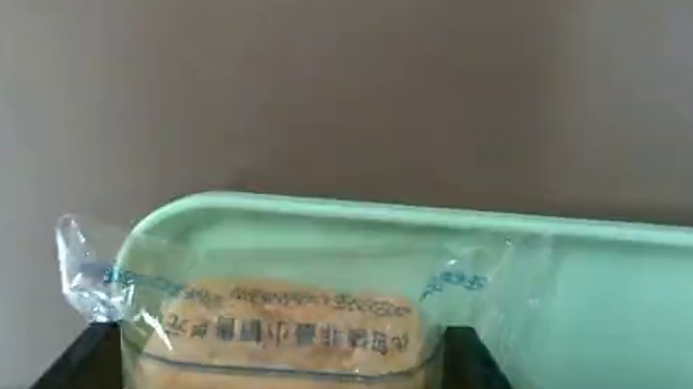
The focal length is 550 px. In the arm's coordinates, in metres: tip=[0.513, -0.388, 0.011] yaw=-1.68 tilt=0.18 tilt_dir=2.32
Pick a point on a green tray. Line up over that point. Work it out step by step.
Green tray: at (645, 336)
Going straight down, the gripper lands at: (287, 331)
Gap right in the picture ~ 0.101 m
Gap up in the picture ~ -0.001 m
Picture right, in the arm's axes = (cos(yaw), sin(yaw)) = (cos(-1.68), sin(-1.68)) = (-0.109, -0.994)
Picture up, in the arm's axes = (-sin(yaw), cos(yaw)) = (0.994, -0.109)
Move = gap right * picture right + gap up * picture up = 0.101 * (-0.109, -0.994) + (-0.001) * (0.994, -0.109) = (-0.012, -0.100) m
Goal = tip + move = (0.513, -0.388) + (-0.012, -0.100) = (0.501, -0.488) m
Distance to move = sqrt((-0.012)**2 + (-0.100)**2) = 0.101 m
Already lined up (within 0.02 m)? 0.101 >= 0.02, so no
